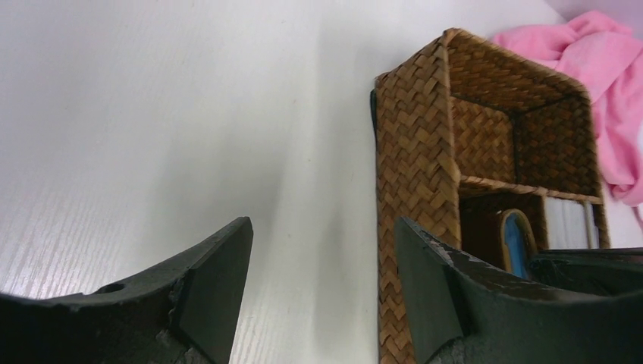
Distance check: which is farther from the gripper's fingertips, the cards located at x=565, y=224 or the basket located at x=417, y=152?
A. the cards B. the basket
A
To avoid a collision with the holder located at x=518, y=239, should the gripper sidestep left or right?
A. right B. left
B
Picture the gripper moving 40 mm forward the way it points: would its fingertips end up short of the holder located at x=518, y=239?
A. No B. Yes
A
